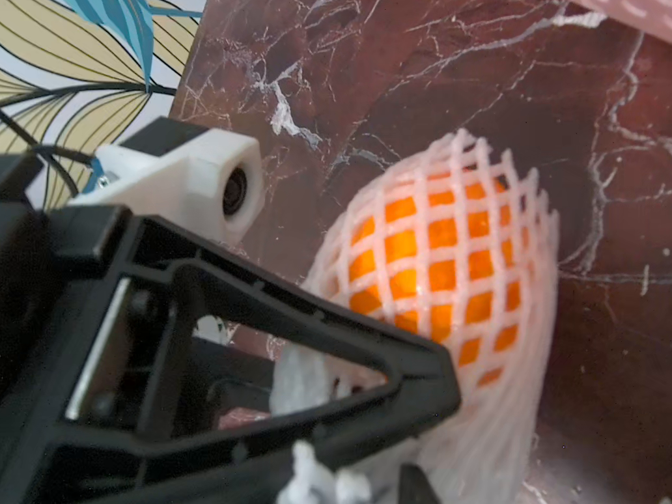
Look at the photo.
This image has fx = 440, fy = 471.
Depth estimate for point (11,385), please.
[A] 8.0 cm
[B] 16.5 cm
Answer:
A
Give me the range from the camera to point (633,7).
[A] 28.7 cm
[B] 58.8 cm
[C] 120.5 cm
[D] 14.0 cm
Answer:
D
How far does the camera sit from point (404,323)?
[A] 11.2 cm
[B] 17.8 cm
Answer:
A
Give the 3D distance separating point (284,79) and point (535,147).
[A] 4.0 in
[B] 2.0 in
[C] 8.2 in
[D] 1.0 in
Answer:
C
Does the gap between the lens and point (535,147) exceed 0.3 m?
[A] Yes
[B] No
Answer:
B
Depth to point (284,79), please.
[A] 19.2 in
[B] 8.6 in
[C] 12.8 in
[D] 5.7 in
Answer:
C
